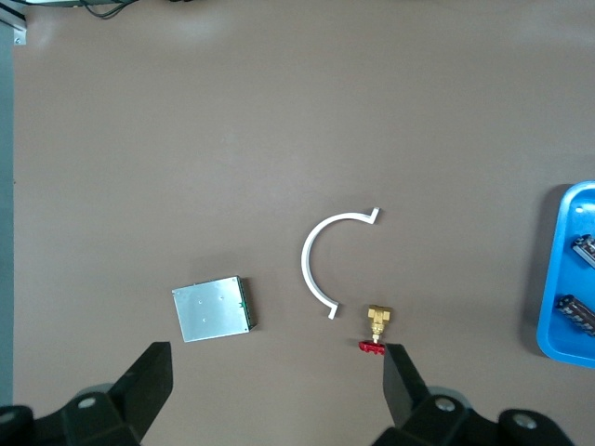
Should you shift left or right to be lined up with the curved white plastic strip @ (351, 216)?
right
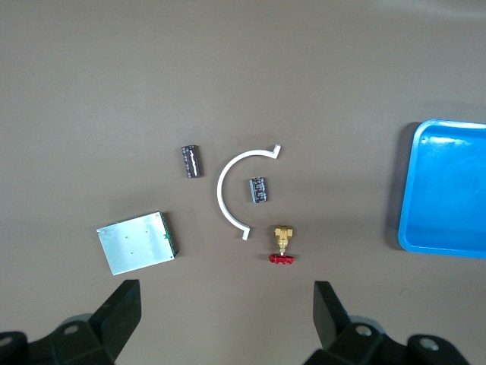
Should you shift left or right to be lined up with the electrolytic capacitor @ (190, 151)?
left
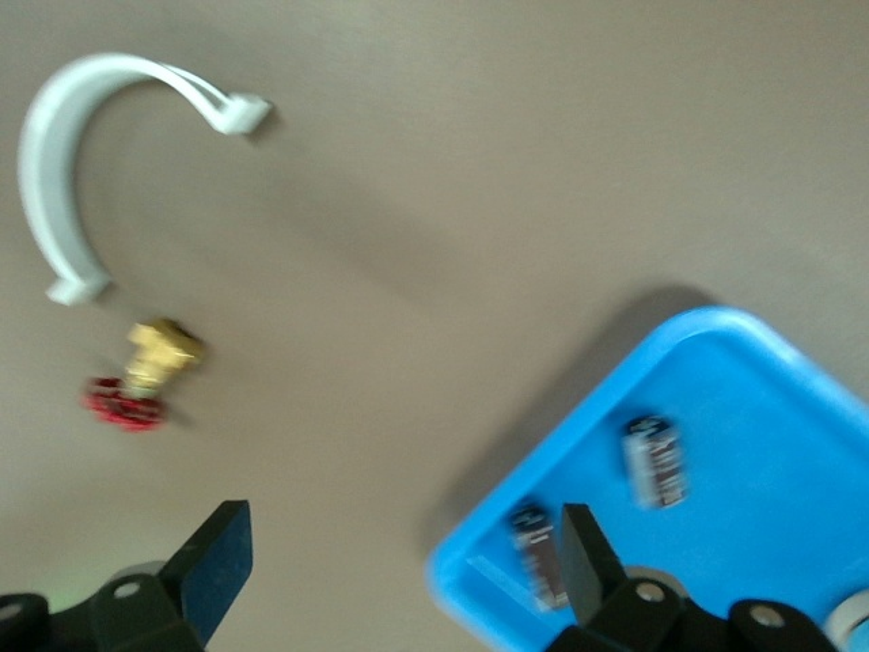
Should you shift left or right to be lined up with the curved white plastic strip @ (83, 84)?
left
